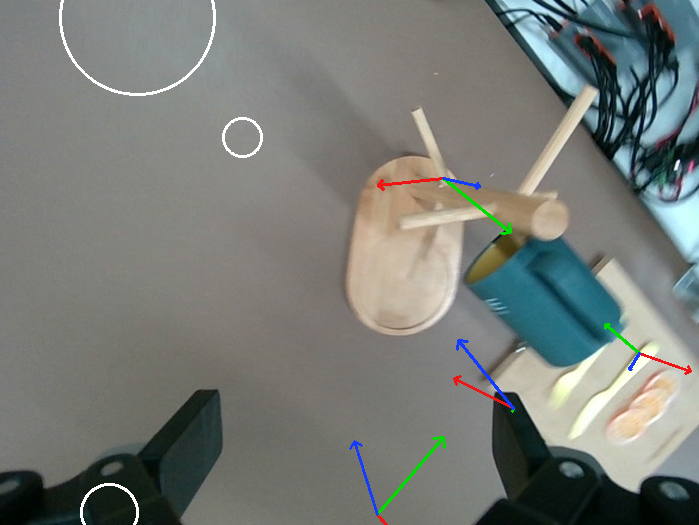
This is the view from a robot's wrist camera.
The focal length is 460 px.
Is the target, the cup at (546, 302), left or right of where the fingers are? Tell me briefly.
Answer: Right for the cup at (546, 302).
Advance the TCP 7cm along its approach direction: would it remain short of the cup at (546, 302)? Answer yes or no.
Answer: Yes
